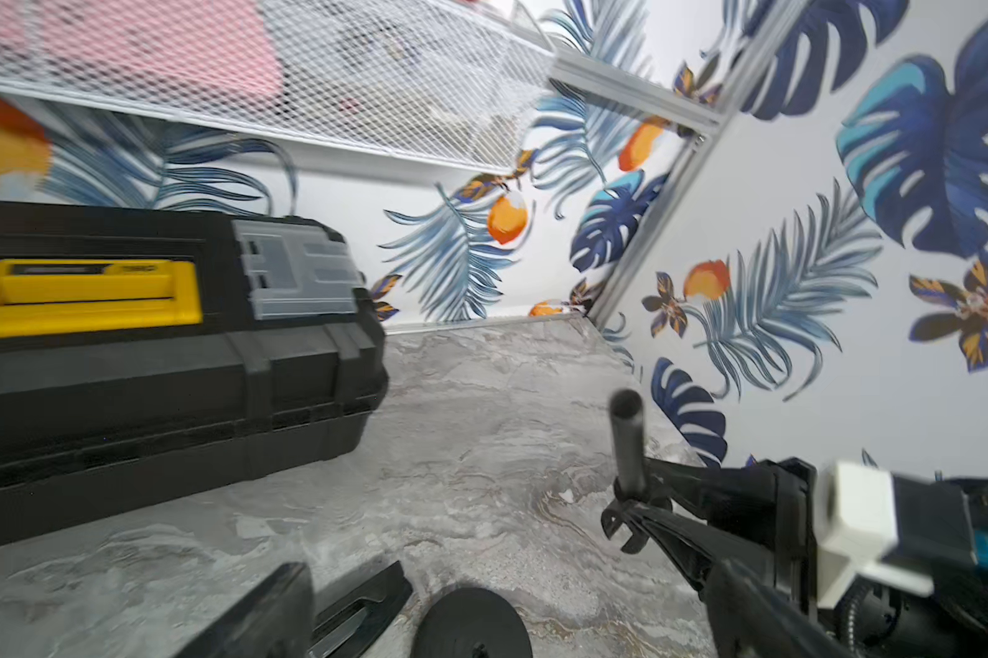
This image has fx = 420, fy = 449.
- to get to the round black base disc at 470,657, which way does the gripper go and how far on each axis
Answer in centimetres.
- Left 3.9cm, down 31.4cm, forward 15.7cm.
